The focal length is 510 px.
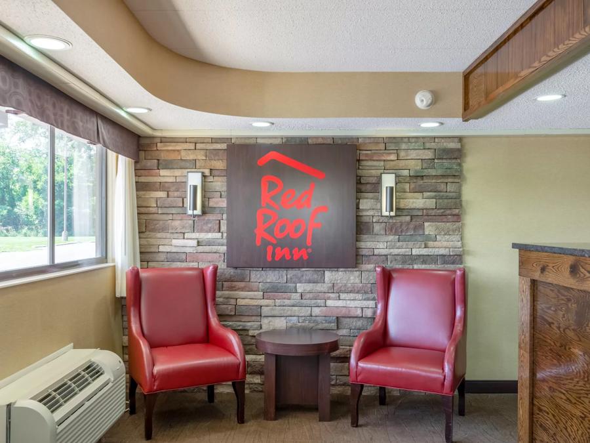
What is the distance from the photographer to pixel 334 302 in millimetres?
4125

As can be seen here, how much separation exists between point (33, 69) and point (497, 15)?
2.28 meters

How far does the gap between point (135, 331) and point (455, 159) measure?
276 cm

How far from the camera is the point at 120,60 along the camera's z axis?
2518mm

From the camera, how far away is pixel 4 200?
2.64 metres

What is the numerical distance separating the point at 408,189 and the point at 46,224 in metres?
2.65

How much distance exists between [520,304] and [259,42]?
201 cm

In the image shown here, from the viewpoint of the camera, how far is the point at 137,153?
4156mm

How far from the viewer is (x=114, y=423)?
9.96ft

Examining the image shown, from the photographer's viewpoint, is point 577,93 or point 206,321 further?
point 206,321

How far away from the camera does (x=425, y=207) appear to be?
4152 millimetres

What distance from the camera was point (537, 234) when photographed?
13.7ft

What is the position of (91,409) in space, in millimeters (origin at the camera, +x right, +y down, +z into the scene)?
(-1057, 977, 2666)

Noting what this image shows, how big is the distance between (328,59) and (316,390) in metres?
2.26

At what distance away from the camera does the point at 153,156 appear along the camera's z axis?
420 centimetres

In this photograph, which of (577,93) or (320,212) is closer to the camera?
(577,93)

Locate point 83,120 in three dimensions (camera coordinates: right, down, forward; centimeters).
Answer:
(-129, -62, 314)

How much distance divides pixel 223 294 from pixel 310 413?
115 cm

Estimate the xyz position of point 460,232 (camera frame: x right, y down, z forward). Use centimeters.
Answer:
(134, 9, 414)

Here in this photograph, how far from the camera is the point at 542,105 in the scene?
325 cm

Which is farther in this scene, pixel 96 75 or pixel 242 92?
pixel 242 92
